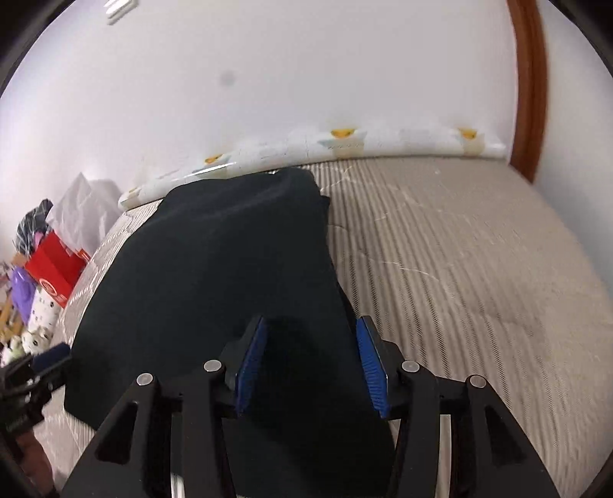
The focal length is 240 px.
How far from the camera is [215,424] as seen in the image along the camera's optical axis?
50 millimetres

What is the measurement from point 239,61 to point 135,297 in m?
0.427

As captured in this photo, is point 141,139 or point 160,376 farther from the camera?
point 141,139

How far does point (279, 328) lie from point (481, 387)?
0.372ft

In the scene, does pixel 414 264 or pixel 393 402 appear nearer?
pixel 393 402

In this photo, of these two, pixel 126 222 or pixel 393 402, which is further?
pixel 126 222

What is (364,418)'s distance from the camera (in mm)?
96

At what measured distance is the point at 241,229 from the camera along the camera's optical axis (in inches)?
7.76

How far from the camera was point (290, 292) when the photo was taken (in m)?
0.156

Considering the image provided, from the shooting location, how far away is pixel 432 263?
0.690 ft

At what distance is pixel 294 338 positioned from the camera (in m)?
0.133

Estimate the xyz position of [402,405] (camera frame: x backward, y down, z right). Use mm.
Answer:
(-63, 49, 31)

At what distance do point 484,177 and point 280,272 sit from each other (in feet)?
1.221

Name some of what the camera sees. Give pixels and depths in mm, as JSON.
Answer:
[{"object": "garment", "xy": [215, 276], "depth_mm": 169}]

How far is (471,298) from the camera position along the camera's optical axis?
6.88 inches

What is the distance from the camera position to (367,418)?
9.6cm

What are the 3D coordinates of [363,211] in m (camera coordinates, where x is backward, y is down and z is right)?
(-0.284, -0.057, 0.065)

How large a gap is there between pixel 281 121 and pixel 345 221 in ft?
0.924
